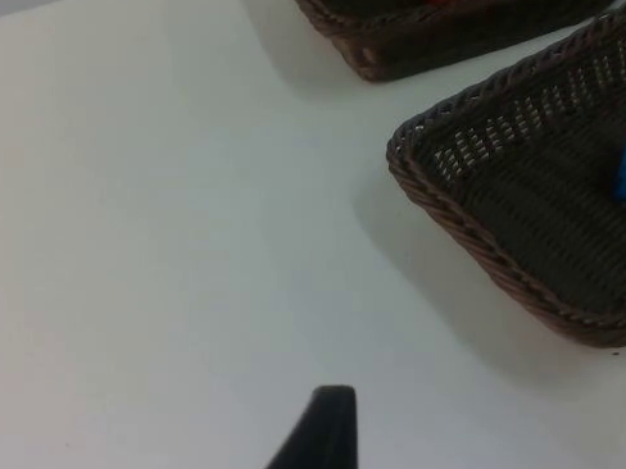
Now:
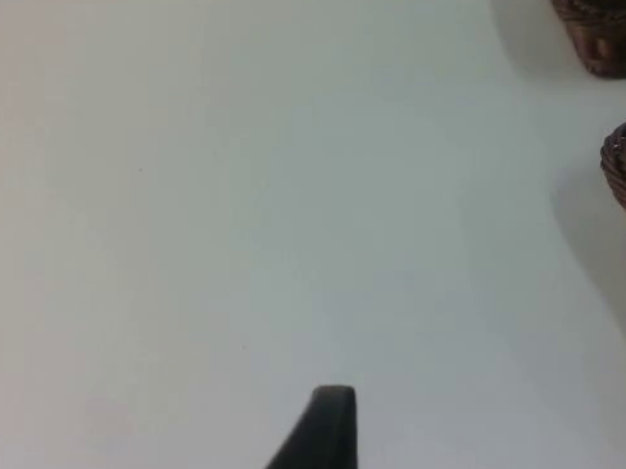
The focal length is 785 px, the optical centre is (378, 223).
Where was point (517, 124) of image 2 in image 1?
[306, 144]
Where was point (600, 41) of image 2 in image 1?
[365, 49]
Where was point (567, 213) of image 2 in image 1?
[372, 220]
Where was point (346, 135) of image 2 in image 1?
[134, 191]
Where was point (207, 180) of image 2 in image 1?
out of view
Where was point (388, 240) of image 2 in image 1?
[200, 291]
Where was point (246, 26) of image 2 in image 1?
[0, 99]
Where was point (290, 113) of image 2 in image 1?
[68, 182]
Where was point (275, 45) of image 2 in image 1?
[36, 113]
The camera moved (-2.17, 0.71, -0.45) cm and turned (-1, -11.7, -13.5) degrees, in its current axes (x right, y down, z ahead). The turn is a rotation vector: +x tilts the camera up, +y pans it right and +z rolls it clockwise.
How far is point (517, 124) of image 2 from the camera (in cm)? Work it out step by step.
Same point in image 1: (306, 144)
Lens distortion: small
Corrected for the turn = (306, 144) rotated by (1, 11.7, 13.5) degrees = (488, 134)
Shift in x = 488 - 517 = -29 px
Pixels from centre = 488 - 378 = 110 px
Depth = (focal length * move right - pixels from centre * move ahead) / shift = (785 * (-2.17) - 110 * (-0.45)) / (-29) = (-1703.45 - (-49.5)) / (-29) = -1653.95 / (-29) = 57.0 cm
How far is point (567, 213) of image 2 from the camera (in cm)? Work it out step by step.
Same point in image 1: (372, 220)
Lens distortion: small
Corrected for the turn = (372, 220) rotated by (1, 11.7, 13.5) degrees = (535, 224)
Shift in x = 535 - 567 = -32 px
Pixels from centre = 535 - 378 = 157 px
Depth = (focal length * move right - pixels from centre * move ahead) / shift = (785 * (-2.17) - 157 * (-0.45)) / (-32) = (-1703.45 - (-70.65)) / (-32) = -1632.8 / (-32) = 51.0 cm
